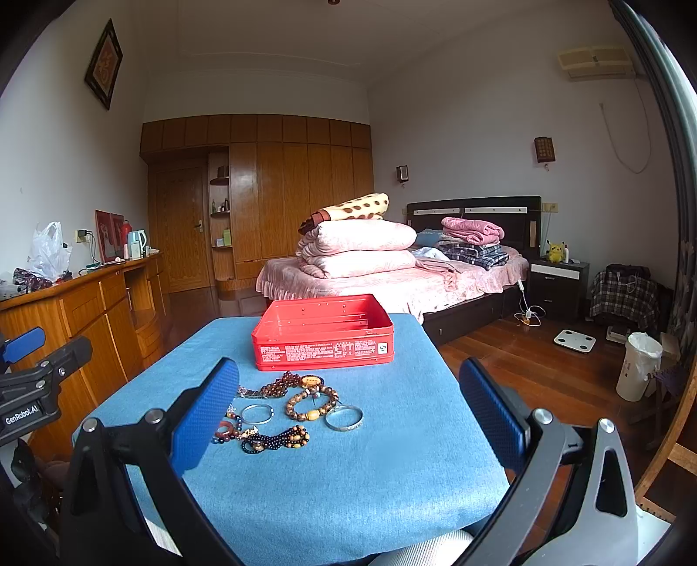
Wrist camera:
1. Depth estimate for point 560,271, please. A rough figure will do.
63 inches
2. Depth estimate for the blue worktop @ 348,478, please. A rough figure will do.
9 inches
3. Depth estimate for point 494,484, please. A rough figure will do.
7 inches
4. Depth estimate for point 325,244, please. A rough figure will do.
55 inches
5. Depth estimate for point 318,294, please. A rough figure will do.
54 inches
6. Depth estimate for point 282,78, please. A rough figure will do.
123 inches
